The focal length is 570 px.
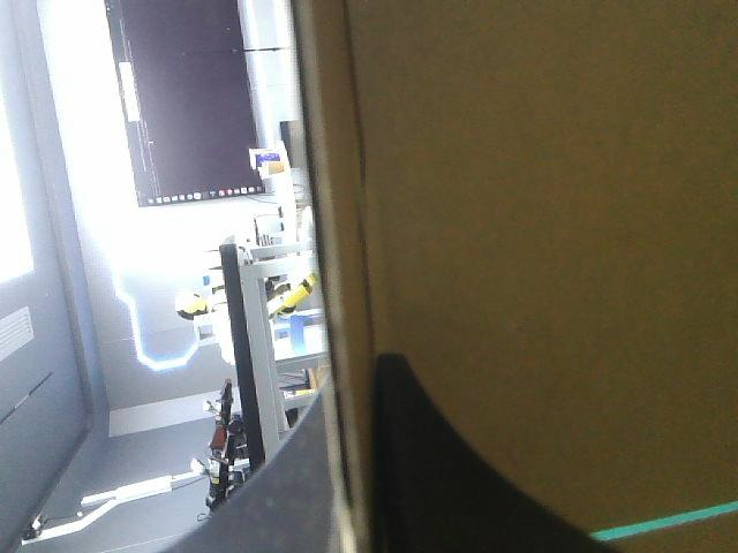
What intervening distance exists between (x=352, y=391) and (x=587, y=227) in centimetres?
7.9

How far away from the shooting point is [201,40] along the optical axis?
358.0cm

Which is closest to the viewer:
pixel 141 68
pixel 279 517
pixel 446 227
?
pixel 279 517

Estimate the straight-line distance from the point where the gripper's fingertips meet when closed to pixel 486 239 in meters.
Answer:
0.049

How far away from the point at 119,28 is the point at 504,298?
3.934 metres

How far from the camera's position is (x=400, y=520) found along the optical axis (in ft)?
0.216

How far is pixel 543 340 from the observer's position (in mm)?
147

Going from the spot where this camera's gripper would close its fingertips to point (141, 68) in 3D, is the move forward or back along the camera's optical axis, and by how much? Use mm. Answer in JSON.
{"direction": "forward", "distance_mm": 3447}

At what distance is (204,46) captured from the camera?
11.775 feet

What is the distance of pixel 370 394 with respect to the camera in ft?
0.338

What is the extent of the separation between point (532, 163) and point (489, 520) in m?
0.095

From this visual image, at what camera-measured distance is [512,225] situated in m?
0.141

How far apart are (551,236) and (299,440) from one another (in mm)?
87

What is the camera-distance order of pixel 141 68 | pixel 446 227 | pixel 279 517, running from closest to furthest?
pixel 279 517 → pixel 446 227 → pixel 141 68

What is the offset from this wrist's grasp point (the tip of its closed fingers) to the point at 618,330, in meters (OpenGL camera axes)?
(0.064, 0.010, -0.029)

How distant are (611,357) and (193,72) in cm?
382.1

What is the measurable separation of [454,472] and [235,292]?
623 mm

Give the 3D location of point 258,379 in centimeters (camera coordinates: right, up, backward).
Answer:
(-12.2, -15.3, -66.3)

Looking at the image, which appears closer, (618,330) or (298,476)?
(298,476)

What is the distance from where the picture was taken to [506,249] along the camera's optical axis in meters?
0.141

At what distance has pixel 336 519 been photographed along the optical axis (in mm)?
66

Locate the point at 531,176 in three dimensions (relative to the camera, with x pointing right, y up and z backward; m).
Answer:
(0.041, 0.017, -0.139)

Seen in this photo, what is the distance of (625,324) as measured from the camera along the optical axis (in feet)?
0.488

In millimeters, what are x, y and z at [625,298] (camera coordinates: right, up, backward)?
(67, -13, -147)

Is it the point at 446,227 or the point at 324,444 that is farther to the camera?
the point at 446,227

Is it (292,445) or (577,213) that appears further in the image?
(577,213)
